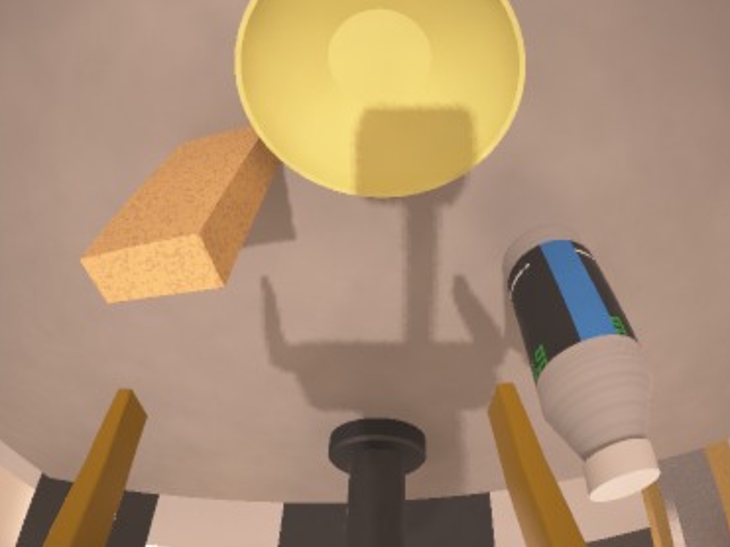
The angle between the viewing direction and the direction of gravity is 39°.
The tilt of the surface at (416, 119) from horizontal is 38°.
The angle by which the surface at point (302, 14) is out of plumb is 49°.
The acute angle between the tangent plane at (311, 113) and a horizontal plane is 41°.
